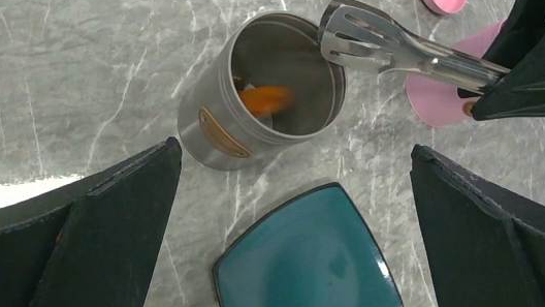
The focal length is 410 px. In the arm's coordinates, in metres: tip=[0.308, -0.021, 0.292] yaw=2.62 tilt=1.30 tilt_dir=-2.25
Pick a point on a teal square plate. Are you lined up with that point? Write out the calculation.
Teal square plate: at (306, 281)
Spot straight below the gripper: (157, 218)
Offset right in the image ≈ 0.154 m
Offset up in the image ≈ -0.055 m
Image right, in the arm's axes = (cos(yaw), sin(yaw)) = (cos(2.62), sin(2.62)) = (-0.867, 0.498)
Image up, in the arm's axes = (-sin(yaw), cos(yaw)) = (-0.498, -0.867)
Move = offset right * image right + offset up * image up = 0.154 * (-0.867, 0.498) + (-0.055) * (-0.498, -0.867) = (-0.106, 0.124) m
Goal = tip + move = (0.308, -0.021) + (-0.106, 0.124) = (0.202, 0.103) m
Length of the move = sqrt((-0.106)^2 + 0.124^2) = 0.163 m
Lined up (within 0.02 m)? 0.163 >= 0.02, so no
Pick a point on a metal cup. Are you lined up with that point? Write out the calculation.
Metal cup: at (274, 50)
Spot straight below the gripper: (157, 218)
Offset right in the image ≈ 0.065 m
Offset up in the image ≈ 0.147 m
Image right, in the arm's axes = (cos(yaw), sin(yaw)) = (cos(2.62), sin(2.62)) = (-0.867, 0.498)
Image up, in the arm's axes = (-sin(yaw), cos(yaw)) = (-0.498, -0.867)
Move = offset right * image right + offset up * image up = 0.065 * (-0.867, 0.498) + 0.147 * (-0.498, -0.867) = (-0.130, -0.095) m
Goal = tip + move = (0.308, -0.021) + (-0.130, -0.095) = (0.178, -0.116) m
Length of the move = sqrt((-0.130)^2 + (-0.095)^2) = 0.161 m
Lined up (within 0.02 m)? 0.161 >= 0.02, so no
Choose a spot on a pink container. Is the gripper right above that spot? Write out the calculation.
Pink container: at (437, 103)
Spot straight below the gripper: (157, 218)
Offset right in the image ≈ 0.338 m
Offset up in the image ≈ 0.171 m
Image right, in the arm's axes = (cos(yaw), sin(yaw)) = (cos(2.62), sin(2.62)) = (-0.867, 0.498)
Image up, in the arm's axes = (-sin(yaw), cos(yaw)) = (-0.498, -0.867)
Move = offset right * image right + offset up * image up = 0.338 * (-0.867, 0.498) + 0.171 * (-0.498, -0.867) = (-0.378, 0.020) m
Goal = tip + move = (0.308, -0.021) + (-0.378, 0.020) = (-0.070, -0.001) m
Length of the move = sqrt((-0.378)^2 + 0.020^2) = 0.379 m
Lined up (within 0.02 m)? 0.379 >= 0.02, so no
